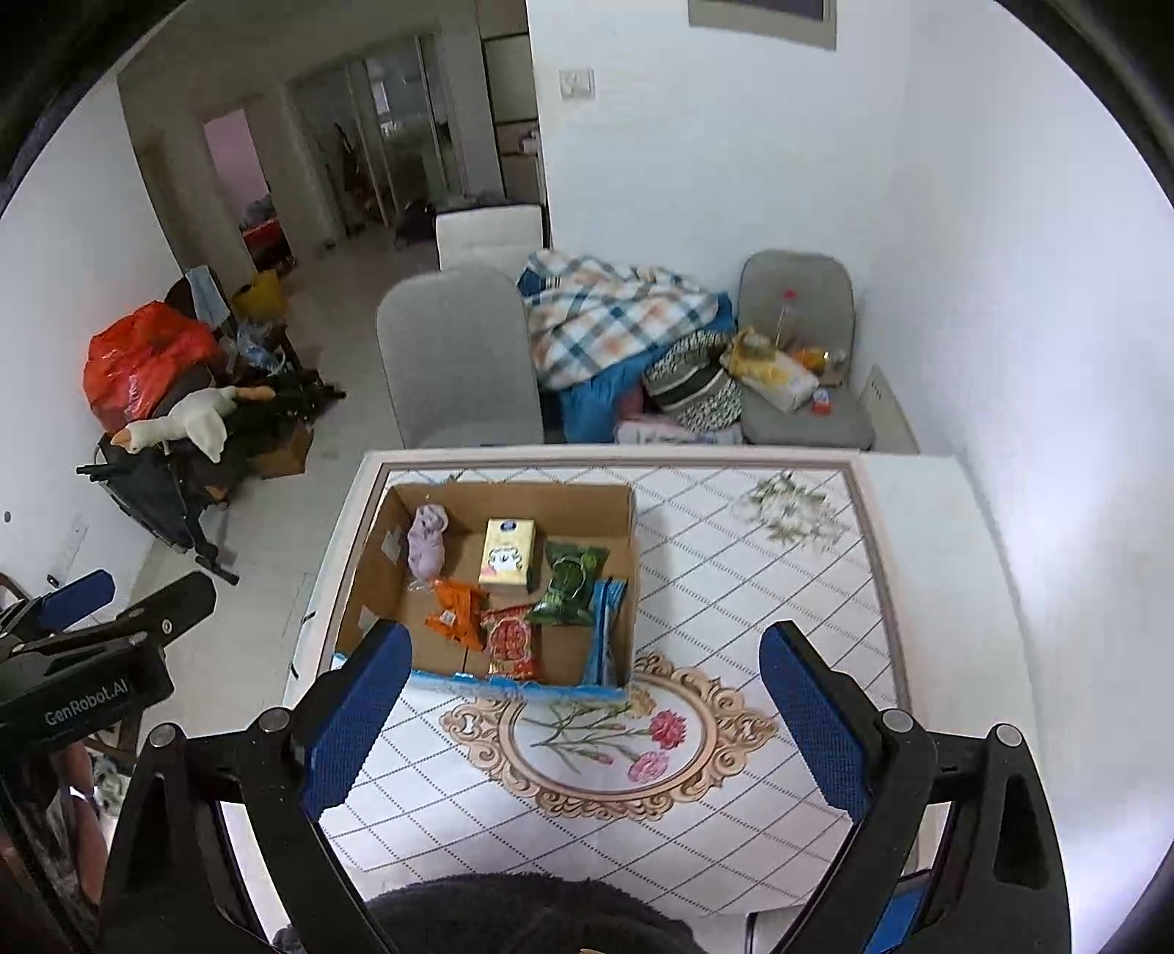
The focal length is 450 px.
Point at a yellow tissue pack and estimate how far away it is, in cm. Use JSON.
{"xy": [508, 555], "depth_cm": 57.1}
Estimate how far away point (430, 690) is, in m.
0.513
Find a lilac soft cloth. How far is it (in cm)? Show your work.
Location: (428, 544)
Edges: (421, 585), (431, 503)
Span in pixels = √((431 - 421)² + (585 - 503)²) = 83 px
Real span ≈ 11.1 cm
Distance = focal length · real span / span in pixels = 450 · 11.1 / 83 = 60.2 cm
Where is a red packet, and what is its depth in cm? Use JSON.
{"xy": [512, 643], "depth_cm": 51.7}
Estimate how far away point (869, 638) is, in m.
0.505
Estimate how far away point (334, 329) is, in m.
2.506
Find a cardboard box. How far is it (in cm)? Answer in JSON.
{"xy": [371, 558], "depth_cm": 53.3}
